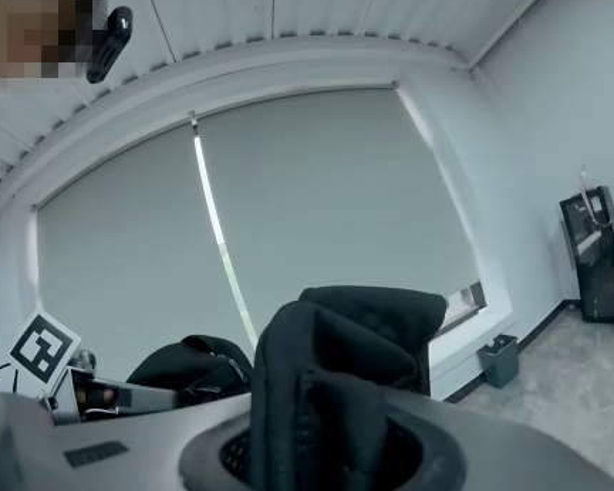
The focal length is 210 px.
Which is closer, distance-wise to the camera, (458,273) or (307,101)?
(458,273)

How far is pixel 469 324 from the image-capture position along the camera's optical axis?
3.940ft

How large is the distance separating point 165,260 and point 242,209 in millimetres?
544

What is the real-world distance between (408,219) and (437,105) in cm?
96.6

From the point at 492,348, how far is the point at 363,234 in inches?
45.28

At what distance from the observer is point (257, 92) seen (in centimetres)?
137.9

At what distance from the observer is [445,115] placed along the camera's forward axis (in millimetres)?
1321

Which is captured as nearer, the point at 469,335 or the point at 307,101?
the point at 469,335

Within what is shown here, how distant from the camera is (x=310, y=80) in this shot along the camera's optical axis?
1.403 m

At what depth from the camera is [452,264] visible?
128.2 centimetres

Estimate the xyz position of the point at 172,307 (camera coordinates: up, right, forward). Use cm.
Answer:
(-33.7, -78.2, 111.6)

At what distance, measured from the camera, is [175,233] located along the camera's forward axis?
119.6cm

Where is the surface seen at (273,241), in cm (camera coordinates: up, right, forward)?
(2.1, -19.2, 123.2)

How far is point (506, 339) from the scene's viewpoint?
951 mm

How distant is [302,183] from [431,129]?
1099 millimetres

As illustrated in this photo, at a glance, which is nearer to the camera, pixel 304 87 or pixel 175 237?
pixel 175 237

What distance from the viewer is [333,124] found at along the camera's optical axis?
4.662 ft
